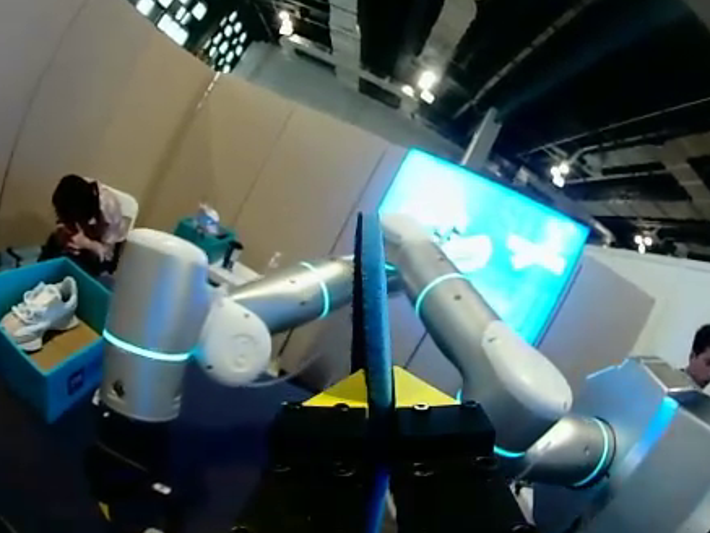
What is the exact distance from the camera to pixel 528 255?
1.48 meters

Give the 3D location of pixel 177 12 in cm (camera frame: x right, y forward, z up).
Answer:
(-375.1, 481.4, 494.5)

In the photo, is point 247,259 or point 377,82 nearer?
point 247,259

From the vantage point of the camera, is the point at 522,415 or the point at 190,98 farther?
the point at 190,98

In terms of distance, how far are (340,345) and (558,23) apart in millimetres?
5279

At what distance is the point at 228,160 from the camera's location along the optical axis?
2.44 m

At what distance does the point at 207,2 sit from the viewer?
525.8 cm

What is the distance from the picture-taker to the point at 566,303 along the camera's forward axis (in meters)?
2.02

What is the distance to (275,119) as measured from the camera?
2367 millimetres

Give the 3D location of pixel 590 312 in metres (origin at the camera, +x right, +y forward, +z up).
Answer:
(1.619, 1.970, -0.359)

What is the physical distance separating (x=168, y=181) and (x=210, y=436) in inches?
96.92

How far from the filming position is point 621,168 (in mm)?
5531

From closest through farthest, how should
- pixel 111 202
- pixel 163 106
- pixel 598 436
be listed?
pixel 598 436 → pixel 111 202 → pixel 163 106

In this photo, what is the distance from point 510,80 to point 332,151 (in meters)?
5.19

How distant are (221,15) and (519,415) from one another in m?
8.67

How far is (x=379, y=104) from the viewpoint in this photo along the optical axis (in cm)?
783.2

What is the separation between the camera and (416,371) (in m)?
2.24

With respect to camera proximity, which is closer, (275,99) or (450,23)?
(275,99)

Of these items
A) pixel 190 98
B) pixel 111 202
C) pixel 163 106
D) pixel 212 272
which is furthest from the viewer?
pixel 190 98

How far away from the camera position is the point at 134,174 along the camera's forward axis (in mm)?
2272

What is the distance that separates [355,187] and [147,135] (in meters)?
1.74

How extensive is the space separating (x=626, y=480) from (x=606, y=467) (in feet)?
0.20

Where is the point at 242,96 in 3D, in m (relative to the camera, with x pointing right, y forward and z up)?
(-0.924, 2.402, 1.326)
